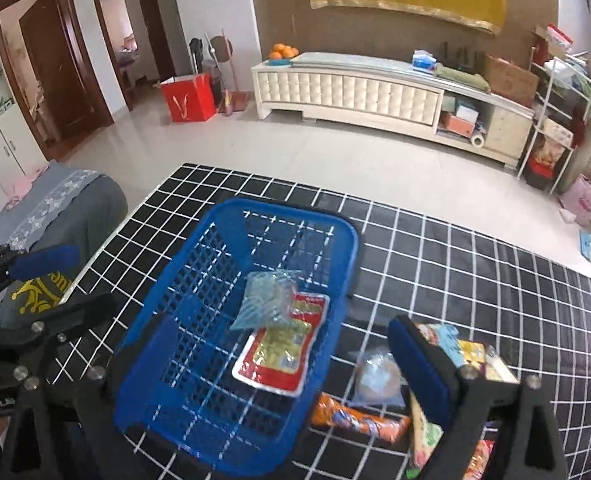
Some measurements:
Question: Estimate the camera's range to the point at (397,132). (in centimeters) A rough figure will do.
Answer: That's 143 centimeters.

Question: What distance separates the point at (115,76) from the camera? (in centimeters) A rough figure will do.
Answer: Depth: 200 centimeters.

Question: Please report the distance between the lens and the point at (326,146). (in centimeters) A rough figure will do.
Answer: It's 140 centimeters away.

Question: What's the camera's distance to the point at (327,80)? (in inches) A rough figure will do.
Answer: Maybe 52 inches.

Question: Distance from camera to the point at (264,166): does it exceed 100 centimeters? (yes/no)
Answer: Yes

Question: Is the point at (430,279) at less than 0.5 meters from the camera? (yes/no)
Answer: Yes

